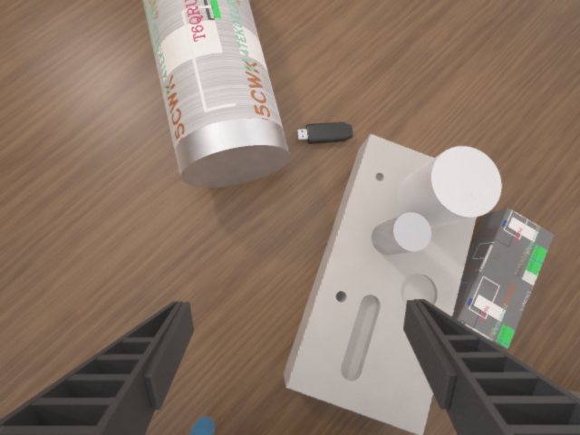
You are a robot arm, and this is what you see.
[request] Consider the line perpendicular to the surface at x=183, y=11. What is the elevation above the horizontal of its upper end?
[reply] Approx. 76 deg
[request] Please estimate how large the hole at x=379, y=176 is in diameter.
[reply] Approx. 0.6 cm
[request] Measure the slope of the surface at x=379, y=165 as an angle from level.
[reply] Approx. 0 deg
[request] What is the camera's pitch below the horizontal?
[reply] Approx. 79 deg
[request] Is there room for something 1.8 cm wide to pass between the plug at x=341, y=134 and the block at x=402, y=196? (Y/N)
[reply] N
